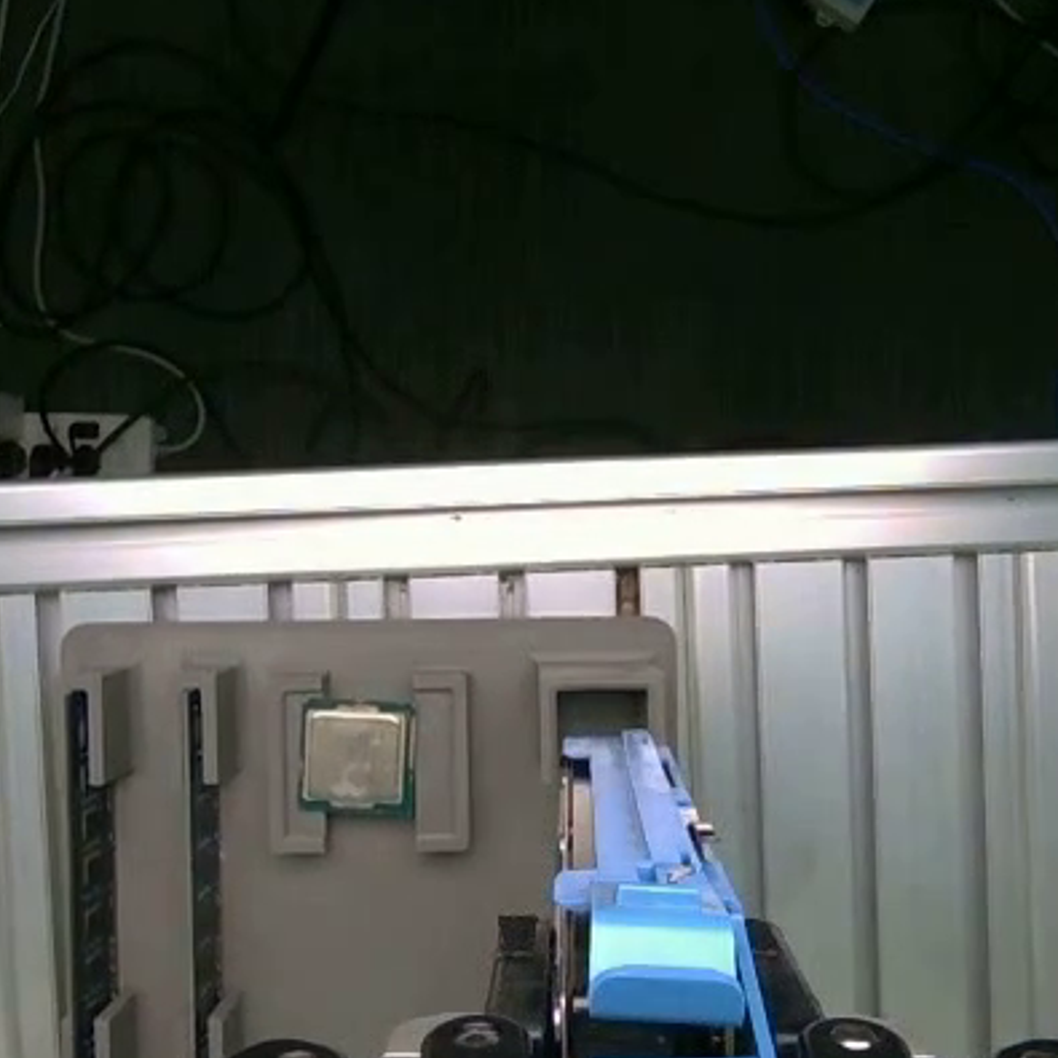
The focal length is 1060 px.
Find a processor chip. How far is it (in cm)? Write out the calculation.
Pixel: (354, 740)
Edges: (355, 811), (360, 702)
Size in pixels = √((360 - 355)² + (811 - 702)²) = 109 px
True size ≈ 3.6 cm
Depth = focal length × true size / size in pixels = 1060 × 3.6 / 109 = 35.0 cm
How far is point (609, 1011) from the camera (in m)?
0.122
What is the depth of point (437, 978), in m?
0.360
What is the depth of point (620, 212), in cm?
120.5
